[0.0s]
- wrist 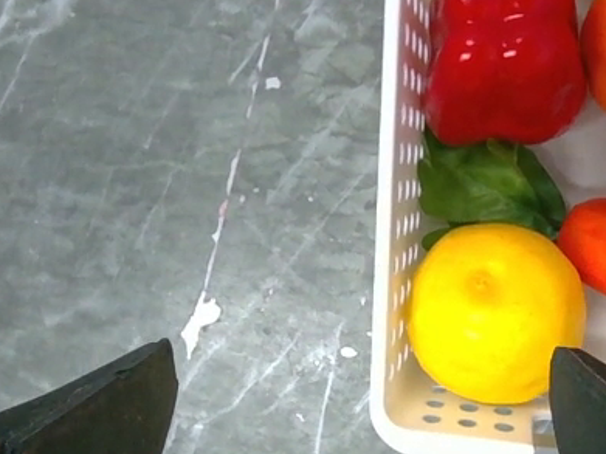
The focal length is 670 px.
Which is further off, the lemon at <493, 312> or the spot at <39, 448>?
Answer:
the lemon at <493, 312>
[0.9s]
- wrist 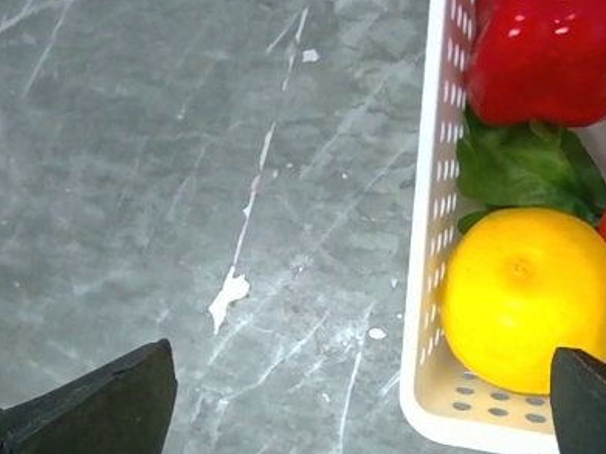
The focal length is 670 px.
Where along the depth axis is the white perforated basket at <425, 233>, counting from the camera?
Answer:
244 millimetres
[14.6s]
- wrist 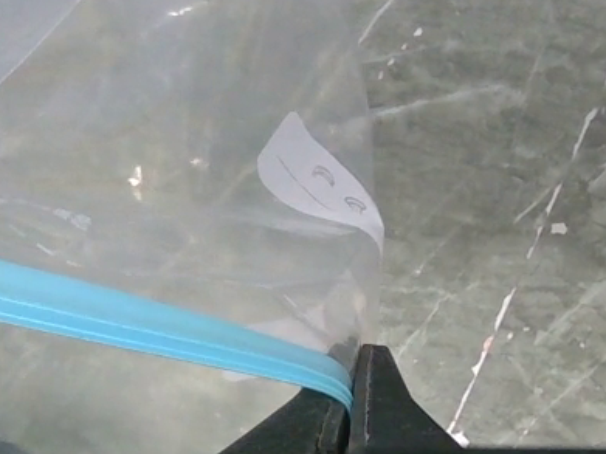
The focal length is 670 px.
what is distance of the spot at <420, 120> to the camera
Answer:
358 millimetres
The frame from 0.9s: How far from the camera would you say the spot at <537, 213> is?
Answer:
256 millimetres
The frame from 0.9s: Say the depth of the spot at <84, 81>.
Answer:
379 millimetres
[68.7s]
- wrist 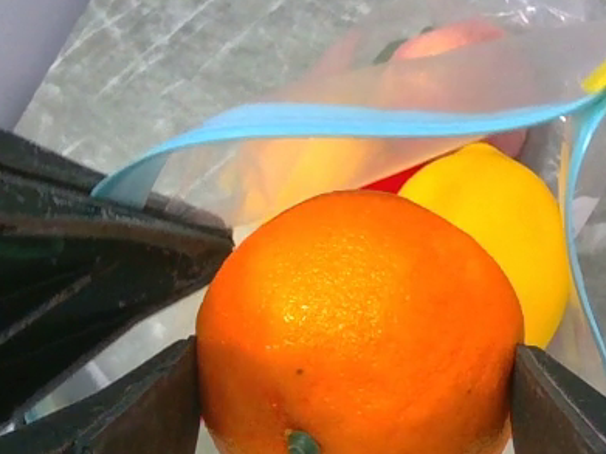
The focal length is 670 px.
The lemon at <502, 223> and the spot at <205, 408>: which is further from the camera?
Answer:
the lemon at <502, 223>
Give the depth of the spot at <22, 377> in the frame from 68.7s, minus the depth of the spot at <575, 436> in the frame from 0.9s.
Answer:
39 millimetres
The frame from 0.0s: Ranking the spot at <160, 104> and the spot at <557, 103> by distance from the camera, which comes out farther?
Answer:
the spot at <160, 104>
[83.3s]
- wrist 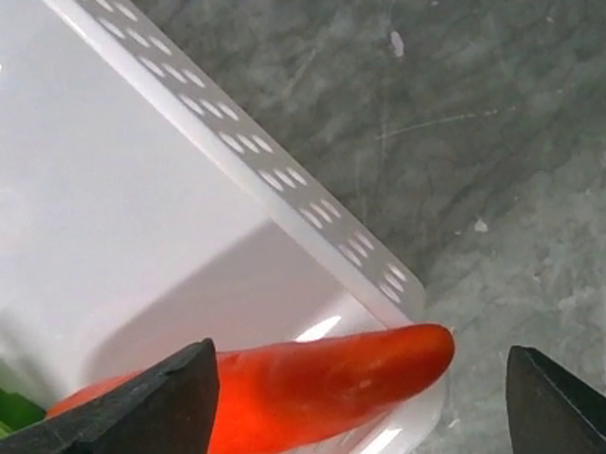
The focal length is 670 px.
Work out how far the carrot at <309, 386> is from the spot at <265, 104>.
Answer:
119 millimetres
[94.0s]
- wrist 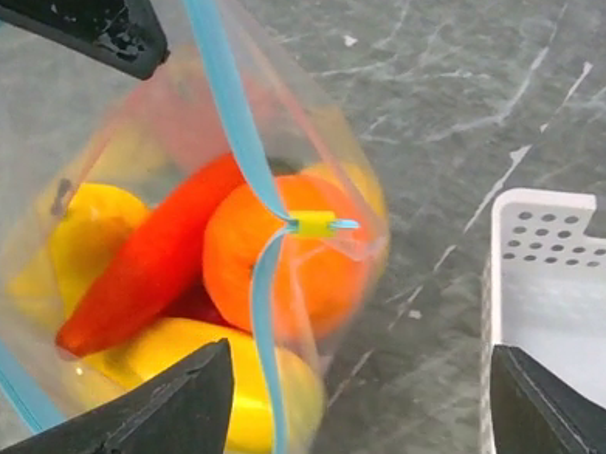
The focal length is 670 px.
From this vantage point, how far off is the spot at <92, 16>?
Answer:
203 millimetres
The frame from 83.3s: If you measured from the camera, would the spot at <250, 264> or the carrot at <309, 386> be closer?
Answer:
the carrot at <309, 386>
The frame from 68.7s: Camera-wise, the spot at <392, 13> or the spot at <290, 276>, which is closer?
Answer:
the spot at <290, 276>
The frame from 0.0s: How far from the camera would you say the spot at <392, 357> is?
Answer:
271 millimetres
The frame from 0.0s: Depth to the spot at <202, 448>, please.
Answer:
380 millimetres
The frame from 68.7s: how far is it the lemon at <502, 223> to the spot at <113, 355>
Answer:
322 millimetres
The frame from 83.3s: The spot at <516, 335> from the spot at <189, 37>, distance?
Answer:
156 millimetres
